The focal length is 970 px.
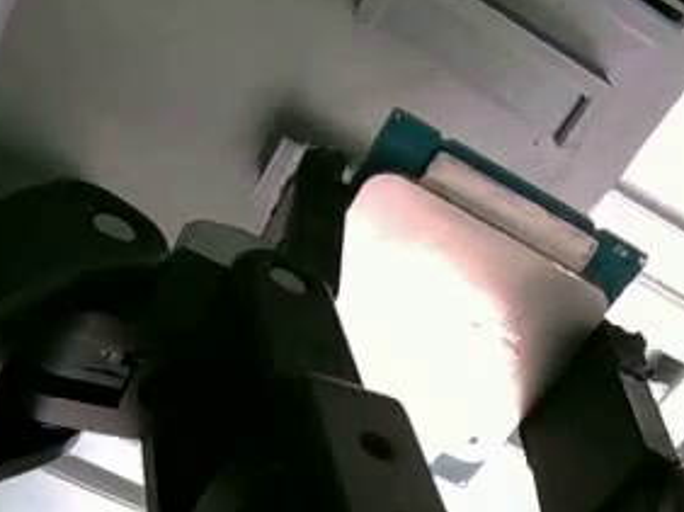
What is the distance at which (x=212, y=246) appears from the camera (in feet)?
0.40

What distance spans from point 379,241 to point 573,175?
0.11 metres

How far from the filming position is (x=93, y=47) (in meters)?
0.23

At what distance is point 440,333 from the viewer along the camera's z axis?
14.6 centimetres

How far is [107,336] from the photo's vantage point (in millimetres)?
104

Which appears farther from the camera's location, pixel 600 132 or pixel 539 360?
pixel 600 132

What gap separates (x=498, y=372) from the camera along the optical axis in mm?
149

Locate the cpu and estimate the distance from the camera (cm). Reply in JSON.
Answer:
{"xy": [466, 297], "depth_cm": 14.3}

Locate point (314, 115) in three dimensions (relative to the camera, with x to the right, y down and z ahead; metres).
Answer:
(-0.006, -0.033, 0.232)

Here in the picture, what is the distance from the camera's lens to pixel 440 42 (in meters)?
0.21

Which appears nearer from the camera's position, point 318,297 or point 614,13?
point 318,297

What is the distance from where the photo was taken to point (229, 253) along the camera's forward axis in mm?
119

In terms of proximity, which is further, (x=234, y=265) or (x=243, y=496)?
(x=234, y=265)

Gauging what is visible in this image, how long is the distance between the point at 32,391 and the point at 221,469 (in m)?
0.02

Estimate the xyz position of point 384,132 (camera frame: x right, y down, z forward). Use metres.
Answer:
(0.006, -0.017, 0.136)

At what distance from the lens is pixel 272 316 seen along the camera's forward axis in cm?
10.2

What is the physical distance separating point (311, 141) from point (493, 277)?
0.10m

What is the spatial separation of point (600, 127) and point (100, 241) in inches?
5.99
